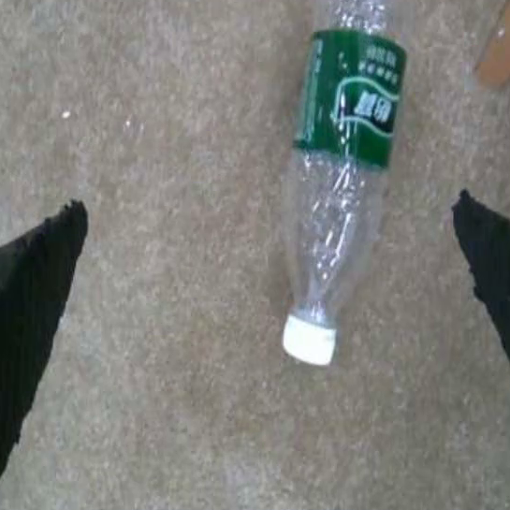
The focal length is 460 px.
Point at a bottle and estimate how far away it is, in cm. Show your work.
Location: (334, 187)
Edges: (290, 160), (386, 175)
Apparent span = sqrt((386 - 290)**2 + (175 - 160)**2) = 97 px
Actual span ~ 5.9 cm
Distance = focal length * actual span / apparent span = 460 * 5.9 / 97 = 28.0 cm
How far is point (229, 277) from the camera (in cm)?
32.9
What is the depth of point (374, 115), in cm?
26.6
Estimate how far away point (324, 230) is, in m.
0.282
